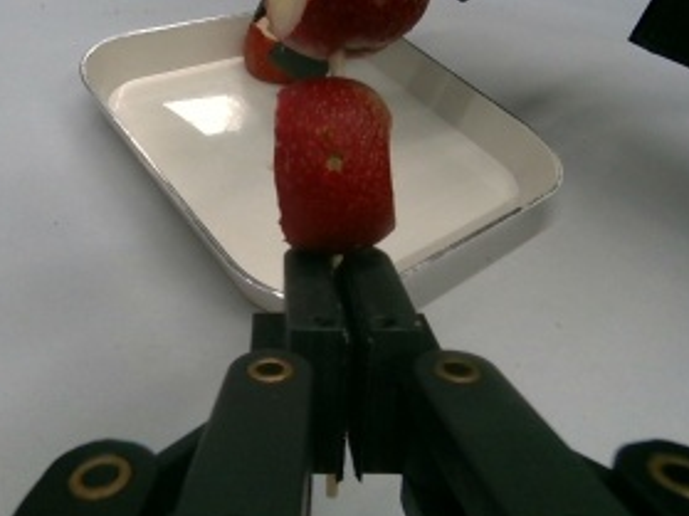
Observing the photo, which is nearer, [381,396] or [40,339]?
[381,396]

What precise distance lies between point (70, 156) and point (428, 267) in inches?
5.10

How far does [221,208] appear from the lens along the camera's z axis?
0.180 metres

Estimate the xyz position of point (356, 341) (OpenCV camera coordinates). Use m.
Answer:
(0.002, 0.012, 0.080)

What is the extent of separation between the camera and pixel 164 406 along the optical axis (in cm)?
13.3

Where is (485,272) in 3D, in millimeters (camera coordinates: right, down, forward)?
(49, 5, 197)

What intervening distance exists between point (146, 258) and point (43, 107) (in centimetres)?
8.6

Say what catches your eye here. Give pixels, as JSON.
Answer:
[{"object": "skewer", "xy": [327, 482]}]

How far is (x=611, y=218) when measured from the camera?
0.238 meters

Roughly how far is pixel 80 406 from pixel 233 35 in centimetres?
18.0

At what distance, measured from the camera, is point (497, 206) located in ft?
0.723

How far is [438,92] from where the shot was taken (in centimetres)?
25.3

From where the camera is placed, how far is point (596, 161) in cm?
26.6

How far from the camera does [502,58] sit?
31.9 cm

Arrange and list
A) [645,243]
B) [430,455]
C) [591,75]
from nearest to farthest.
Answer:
1. [430,455]
2. [645,243]
3. [591,75]

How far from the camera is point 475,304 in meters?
0.185

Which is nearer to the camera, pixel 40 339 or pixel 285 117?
pixel 285 117

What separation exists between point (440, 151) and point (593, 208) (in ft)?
0.224
